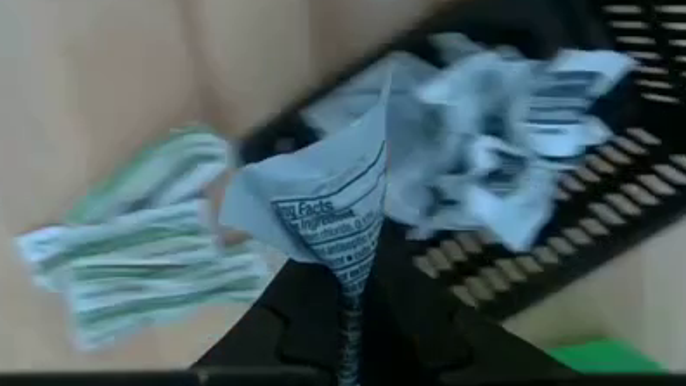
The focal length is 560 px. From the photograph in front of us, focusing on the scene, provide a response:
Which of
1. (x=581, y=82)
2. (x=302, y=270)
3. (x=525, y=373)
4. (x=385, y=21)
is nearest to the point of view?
(x=525, y=373)

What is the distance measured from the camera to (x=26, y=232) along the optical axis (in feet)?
0.74

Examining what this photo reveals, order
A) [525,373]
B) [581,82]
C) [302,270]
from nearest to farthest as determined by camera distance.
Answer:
1. [525,373]
2. [302,270]
3. [581,82]

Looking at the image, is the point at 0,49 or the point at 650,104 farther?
the point at 650,104

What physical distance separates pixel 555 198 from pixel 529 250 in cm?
2.5

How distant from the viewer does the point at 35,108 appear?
20.7 cm

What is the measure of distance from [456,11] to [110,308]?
187 mm

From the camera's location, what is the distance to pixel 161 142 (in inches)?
8.48

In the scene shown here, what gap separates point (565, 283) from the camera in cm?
21.2

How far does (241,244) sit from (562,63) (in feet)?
0.46

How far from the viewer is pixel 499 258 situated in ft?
0.73

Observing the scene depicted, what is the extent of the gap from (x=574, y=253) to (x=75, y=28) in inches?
7.96

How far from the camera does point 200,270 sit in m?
0.24

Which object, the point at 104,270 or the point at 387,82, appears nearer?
the point at 387,82

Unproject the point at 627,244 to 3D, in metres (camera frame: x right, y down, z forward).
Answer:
(0.099, 0.018, 0.209)

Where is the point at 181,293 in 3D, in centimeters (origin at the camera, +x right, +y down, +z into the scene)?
(-7.0, 4.3, 24.1)

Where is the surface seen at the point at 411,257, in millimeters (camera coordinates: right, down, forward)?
(27, 26, 234)

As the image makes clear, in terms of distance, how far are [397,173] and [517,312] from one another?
0.07m

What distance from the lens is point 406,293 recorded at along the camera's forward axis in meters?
0.08

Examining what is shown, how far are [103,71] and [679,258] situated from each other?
0.881 ft

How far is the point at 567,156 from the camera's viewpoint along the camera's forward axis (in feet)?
0.66

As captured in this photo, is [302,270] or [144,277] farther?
[144,277]

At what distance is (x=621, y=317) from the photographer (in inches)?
11.30
